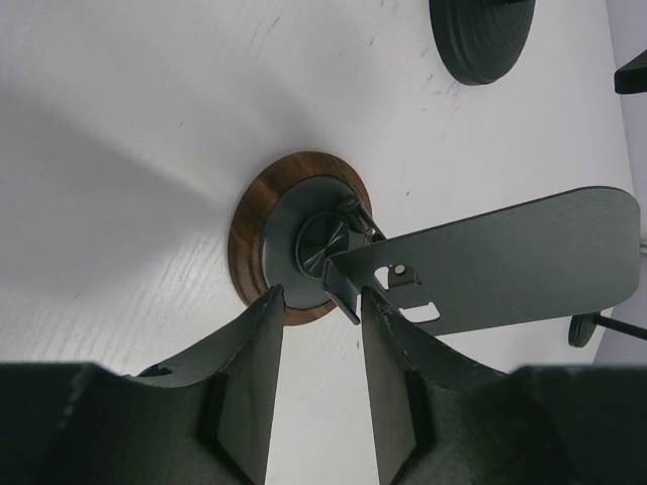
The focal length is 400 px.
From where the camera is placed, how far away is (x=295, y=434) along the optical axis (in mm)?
248

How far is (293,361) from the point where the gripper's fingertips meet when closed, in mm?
97

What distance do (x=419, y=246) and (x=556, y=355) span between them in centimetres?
60.5

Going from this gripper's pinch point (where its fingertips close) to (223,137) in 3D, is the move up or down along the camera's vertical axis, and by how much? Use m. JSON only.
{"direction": "up", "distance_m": 0.065}

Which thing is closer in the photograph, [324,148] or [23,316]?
[23,316]

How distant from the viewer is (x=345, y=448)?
28.7 centimetres

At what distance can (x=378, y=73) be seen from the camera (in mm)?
225

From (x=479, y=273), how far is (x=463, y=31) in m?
0.179

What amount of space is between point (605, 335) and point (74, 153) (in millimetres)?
1048

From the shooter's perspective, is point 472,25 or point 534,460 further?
point 472,25

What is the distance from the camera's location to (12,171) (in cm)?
12.7

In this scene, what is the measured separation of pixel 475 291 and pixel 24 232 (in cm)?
16.1

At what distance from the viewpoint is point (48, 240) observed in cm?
13.8

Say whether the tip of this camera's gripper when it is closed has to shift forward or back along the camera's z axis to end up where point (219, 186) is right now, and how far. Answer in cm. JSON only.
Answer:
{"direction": "forward", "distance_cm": 2.6}

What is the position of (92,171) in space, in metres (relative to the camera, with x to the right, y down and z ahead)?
(-0.084, -0.028, 0.142)

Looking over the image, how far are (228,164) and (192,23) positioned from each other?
2.20 inches

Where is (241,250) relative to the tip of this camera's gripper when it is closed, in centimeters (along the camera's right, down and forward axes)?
(-3.8, -1.7, 3.6)

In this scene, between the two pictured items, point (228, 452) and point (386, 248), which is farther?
point (386, 248)

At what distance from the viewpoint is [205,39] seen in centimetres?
15.8

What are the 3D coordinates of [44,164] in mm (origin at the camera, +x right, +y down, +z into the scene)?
(-95, -29, 132)

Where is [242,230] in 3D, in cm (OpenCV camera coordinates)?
(-3.9, -0.8, 18.4)

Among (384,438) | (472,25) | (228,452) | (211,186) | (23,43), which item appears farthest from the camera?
(472,25)

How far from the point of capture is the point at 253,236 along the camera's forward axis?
0.186m

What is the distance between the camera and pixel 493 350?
0.436 meters

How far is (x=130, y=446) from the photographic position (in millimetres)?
42

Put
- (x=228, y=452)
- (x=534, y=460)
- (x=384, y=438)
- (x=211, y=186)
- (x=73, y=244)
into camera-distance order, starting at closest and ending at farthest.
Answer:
(x=534, y=460), (x=228, y=452), (x=384, y=438), (x=73, y=244), (x=211, y=186)

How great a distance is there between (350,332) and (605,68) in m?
0.467
